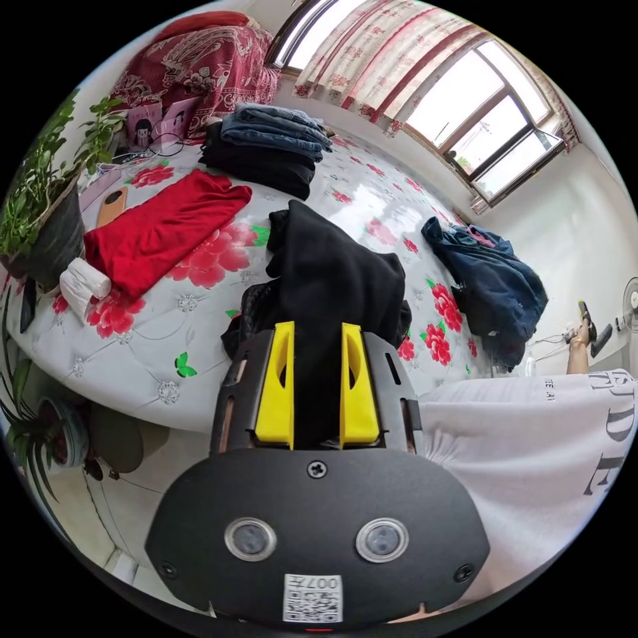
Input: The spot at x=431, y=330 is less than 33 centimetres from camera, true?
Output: no
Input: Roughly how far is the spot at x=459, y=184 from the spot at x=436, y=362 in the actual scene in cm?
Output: 226.1
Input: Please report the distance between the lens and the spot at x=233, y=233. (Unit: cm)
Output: 33.7
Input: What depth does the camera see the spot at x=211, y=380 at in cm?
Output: 23.0
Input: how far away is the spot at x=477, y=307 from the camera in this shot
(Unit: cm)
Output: 59.5
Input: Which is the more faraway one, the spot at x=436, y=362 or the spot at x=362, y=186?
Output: spot at x=362, y=186
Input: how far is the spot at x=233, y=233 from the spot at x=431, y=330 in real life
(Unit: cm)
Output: 57.4
